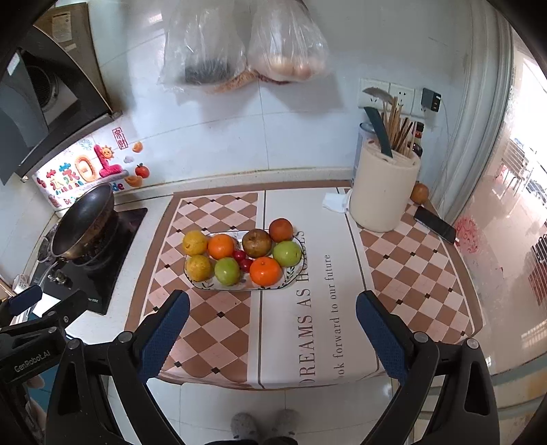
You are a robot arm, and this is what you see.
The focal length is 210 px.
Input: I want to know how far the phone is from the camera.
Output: About 503 mm from the camera.
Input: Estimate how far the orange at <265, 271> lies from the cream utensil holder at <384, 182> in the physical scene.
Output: It comes to 315 mm.
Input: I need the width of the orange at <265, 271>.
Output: Maybe 60 mm.
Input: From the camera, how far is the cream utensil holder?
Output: Depth: 402 mm.
